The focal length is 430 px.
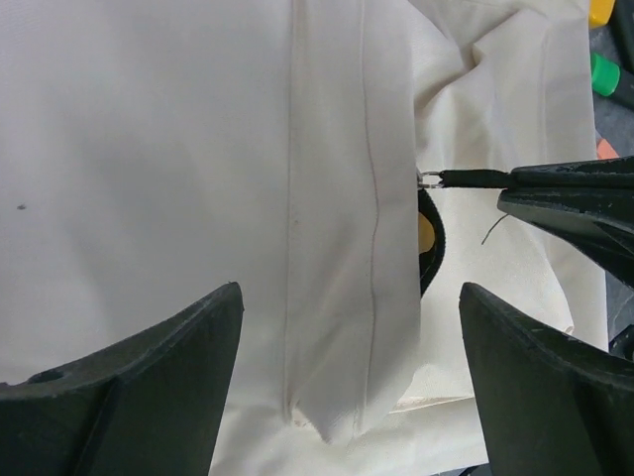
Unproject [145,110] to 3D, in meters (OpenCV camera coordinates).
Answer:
(-0.066, -0.049, 0.173)

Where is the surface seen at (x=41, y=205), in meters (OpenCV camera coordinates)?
(-0.095, -0.011, 0.157)

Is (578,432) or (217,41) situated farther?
(217,41)

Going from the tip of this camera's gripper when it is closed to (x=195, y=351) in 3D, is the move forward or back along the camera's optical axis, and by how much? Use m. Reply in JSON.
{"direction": "back", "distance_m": 0.043}

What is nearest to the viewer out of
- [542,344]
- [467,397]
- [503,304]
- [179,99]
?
[542,344]

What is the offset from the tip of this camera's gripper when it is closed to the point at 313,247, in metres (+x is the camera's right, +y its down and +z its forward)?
(-0.013, -0.015, 0.033)

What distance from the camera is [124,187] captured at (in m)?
0.168

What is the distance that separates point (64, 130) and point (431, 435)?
0.206m

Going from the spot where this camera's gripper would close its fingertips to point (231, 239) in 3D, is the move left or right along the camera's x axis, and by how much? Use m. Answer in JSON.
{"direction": "left", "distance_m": 0.047}

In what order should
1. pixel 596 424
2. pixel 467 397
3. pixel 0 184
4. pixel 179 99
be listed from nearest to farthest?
pixel 596 424, pixel 0 184, pixel 179 99, pixel 467 397

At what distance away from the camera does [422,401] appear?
0.673ft

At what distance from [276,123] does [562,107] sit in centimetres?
19.4

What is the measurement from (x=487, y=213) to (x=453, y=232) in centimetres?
2.1

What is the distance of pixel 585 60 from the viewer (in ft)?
0.899

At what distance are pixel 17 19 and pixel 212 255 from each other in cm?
10.5

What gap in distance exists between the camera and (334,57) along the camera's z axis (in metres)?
0.177

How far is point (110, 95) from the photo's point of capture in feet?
0.552

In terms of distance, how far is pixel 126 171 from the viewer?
0.169 metres

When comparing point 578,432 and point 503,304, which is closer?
point 578,432

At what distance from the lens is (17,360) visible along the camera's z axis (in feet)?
0.507

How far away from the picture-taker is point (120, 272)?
0.168 meters

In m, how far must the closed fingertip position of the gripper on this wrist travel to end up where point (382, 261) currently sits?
0.018

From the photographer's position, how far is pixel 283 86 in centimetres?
19.4

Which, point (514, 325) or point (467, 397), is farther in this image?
point (467, 397)

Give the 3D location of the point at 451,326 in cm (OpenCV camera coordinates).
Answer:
(6.7, 4.4, 20.7)

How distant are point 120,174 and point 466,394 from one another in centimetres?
18.7

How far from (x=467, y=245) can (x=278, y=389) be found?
0.370 feet
